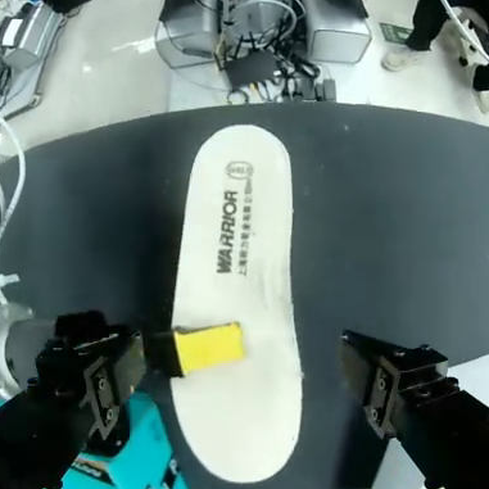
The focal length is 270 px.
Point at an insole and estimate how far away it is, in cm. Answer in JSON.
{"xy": [236, 408], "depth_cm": 15.2}
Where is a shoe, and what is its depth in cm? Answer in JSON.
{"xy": [399, 58], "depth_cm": 88.9}
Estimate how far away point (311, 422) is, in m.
0.33
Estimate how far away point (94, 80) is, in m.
1.09
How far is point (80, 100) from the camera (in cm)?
110.5
